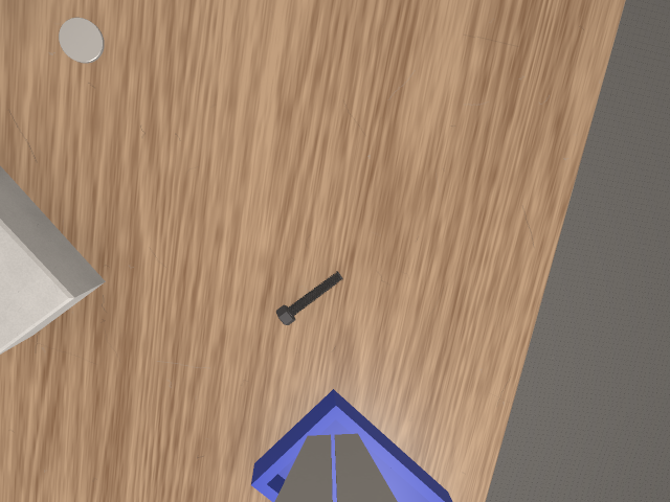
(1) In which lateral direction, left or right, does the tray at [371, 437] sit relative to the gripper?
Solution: Right.
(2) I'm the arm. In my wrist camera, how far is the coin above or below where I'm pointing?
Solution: Up by 143 mm.
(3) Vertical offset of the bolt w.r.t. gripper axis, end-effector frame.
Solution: Up by 19 mm.
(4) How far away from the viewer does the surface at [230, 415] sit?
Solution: 215 mm.
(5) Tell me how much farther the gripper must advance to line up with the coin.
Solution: 84 mm.
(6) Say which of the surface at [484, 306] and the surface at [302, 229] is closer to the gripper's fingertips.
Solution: The surface at [302, 229].
